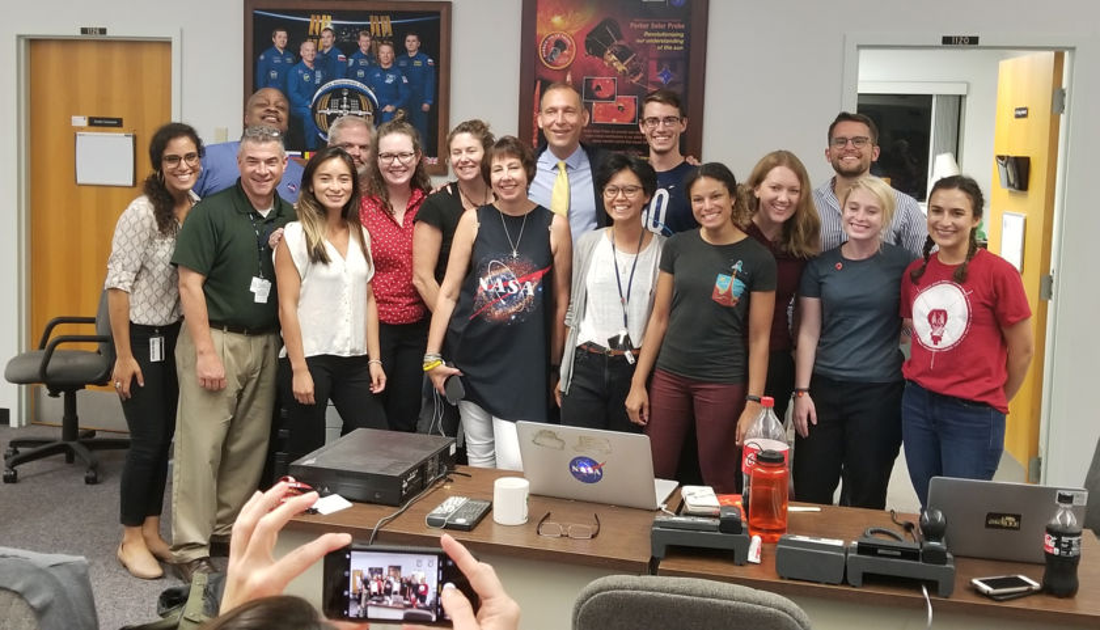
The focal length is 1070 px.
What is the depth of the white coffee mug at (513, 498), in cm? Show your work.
Edge pixels: (510, 476), (510, 526)
Actual size ≈ 11.6 cm
Size in the image = 526 - 476 = 50 px
Depth = focal length × actual size / size in the image = 1070 × 11.6 / 50 = 248.2 cm
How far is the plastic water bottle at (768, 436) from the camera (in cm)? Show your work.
Edge pixels: (770, 396), (744, 475)
Actual size ≈ 20.6 cm
Size in the image = √((770 - 744)² + (475 - 396)²) = 83 px
Depth = focal length × actual size / size in the image = 1070 × 20.6 / 83 = 265.6 cm
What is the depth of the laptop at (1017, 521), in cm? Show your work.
Edge pixels: (927, 507), (1084, 519)
Actual size ≈ 34.0 cm
Size in the image = √((1084 - 927)² + (519 - 507)²) = 157 px
Depth = focal length × actual size / size in the image = 1070 × 34.0 / 157 = 231.7 cm
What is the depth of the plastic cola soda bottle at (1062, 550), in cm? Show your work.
Edge pixels: (1066, 490), (1058, 597)
Actual size ≈ 21.6 cm
Size in the image = √((1066 - 1058)² + (597 - 490)²) = 107 px
Depth = focal length × actual size / size in the image = 1070 × 21.6 / 107 = 216.0 cm
